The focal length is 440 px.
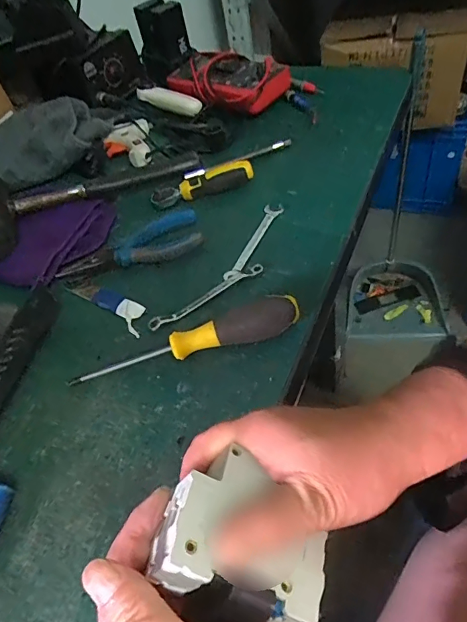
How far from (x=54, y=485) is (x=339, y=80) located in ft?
2.085

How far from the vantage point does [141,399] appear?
36.9cm

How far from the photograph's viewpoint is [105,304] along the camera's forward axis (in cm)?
44.2

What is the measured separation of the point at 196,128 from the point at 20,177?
9.84 inches

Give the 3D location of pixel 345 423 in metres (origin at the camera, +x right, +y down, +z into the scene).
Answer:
(0.057, 0.057, 0.224)

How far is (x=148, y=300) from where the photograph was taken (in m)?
0.435

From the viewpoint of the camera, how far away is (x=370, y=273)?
1.456 m

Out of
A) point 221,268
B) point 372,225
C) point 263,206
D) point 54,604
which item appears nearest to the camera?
point 54,604

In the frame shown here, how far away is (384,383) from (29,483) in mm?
1125

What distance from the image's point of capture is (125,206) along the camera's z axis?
541 mm

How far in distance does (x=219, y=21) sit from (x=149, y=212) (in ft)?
4.248

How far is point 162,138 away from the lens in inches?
25.13

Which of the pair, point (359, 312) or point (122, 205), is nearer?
point (122, 205)

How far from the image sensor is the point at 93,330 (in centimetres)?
42.7

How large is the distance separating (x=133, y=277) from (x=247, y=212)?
5.76 inches

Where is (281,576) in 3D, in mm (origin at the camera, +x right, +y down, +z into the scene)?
(22, 120, 198)

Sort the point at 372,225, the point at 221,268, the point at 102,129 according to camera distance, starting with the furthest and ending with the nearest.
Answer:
the point at 372,225
the point at 102,129
the point at 221,268

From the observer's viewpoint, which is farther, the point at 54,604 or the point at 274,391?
the point at 274,391

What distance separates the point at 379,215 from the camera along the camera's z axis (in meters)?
1.690

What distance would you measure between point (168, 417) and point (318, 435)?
17.0 cm

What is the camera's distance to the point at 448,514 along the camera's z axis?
10.35 inches

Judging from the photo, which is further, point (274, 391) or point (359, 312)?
point (359, 312)

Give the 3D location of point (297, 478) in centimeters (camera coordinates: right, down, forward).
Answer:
(3.0, 8.0, 20.8)
